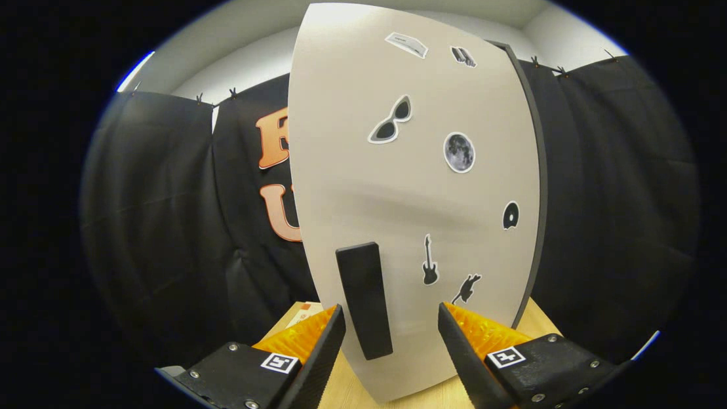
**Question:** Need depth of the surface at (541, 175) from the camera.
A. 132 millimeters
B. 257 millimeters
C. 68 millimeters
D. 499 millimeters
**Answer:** B. 257 millimeters

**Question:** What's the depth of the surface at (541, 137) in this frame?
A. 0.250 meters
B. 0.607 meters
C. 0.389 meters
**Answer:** A. 0.250 meters

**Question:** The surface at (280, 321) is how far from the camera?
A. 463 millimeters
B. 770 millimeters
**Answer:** B. 770 millimeters

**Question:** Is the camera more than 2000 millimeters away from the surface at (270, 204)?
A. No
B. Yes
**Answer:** A. No

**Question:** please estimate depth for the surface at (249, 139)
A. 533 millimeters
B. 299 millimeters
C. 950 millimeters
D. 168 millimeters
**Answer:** C. 950 millimeters

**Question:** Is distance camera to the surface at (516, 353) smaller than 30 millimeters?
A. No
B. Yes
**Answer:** A. No

